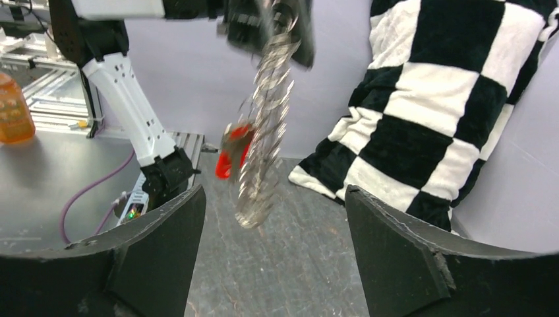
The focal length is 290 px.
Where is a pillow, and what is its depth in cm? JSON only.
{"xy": [408, 148], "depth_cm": 62.6}
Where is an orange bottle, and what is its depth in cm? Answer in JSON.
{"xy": [16, 120], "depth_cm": 67.3}
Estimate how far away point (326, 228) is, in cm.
66.6
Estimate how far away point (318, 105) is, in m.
0.858
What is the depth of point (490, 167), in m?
0.716
